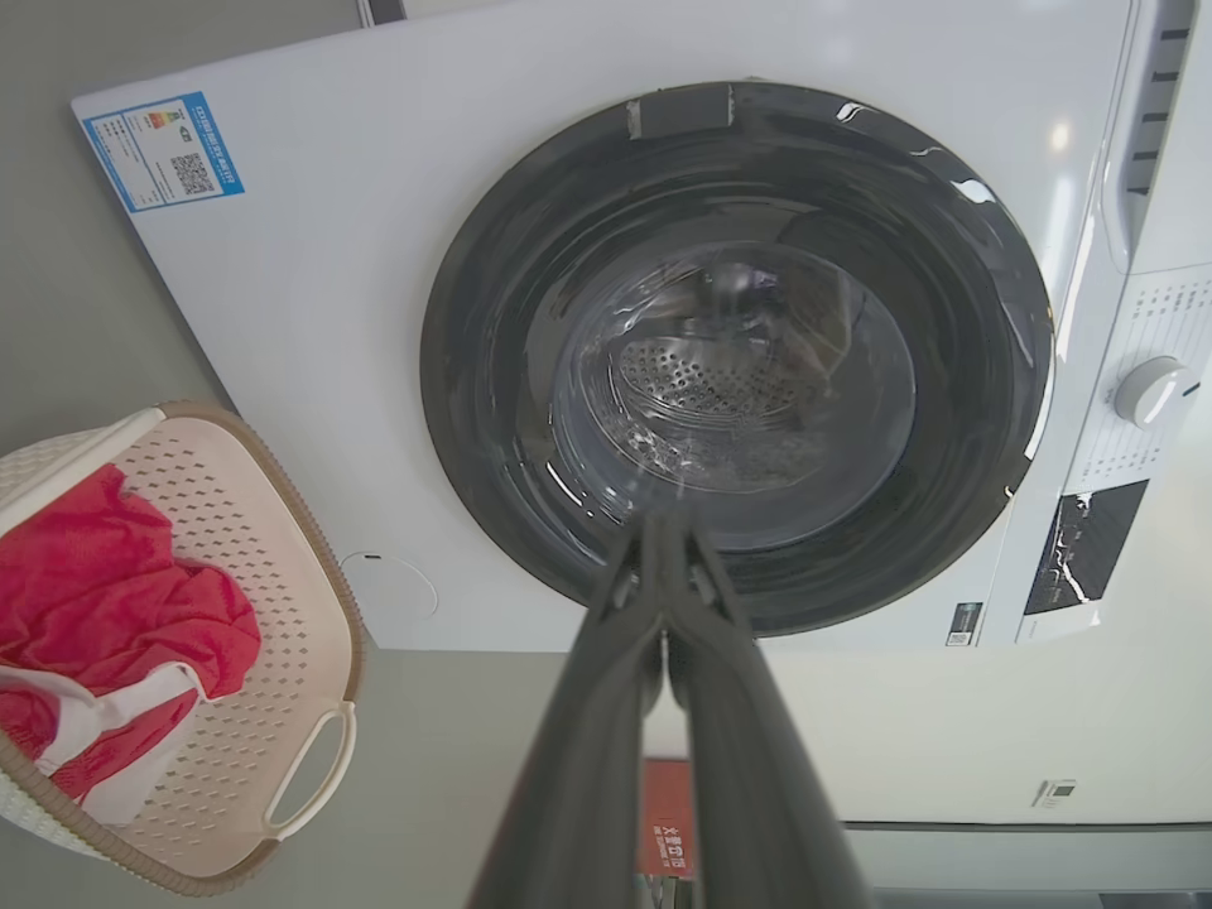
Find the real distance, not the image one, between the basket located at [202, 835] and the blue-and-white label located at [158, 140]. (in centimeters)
50.2 centimeters
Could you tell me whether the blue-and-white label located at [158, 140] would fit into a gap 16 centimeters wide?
yes
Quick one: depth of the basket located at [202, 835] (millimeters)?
421 millimeters
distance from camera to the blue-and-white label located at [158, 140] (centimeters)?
43.1 centimeters
